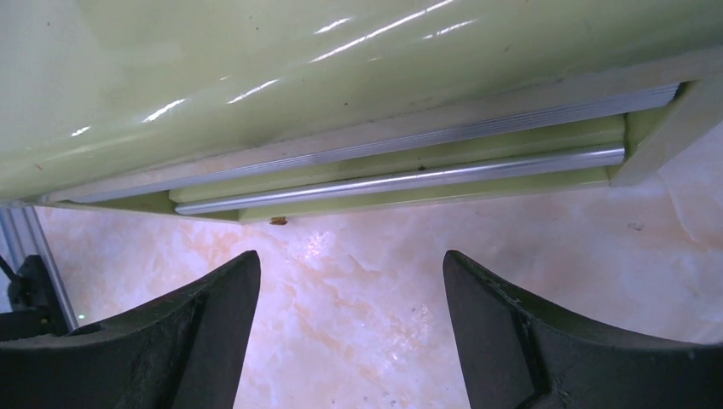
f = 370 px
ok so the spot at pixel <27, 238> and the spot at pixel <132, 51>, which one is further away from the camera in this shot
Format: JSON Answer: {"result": "spot at pixel <27, 238>"}
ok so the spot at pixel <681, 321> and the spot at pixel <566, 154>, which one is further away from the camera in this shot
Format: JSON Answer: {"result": "spot at pixel <681, 321>"}
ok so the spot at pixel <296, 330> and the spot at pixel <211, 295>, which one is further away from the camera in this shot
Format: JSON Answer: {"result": "spot at pixel <296, 330>"}
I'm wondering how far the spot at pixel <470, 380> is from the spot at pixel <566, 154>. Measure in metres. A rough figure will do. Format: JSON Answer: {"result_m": 0.09}
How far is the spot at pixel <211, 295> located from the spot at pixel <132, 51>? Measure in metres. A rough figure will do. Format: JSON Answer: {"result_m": 0.06}
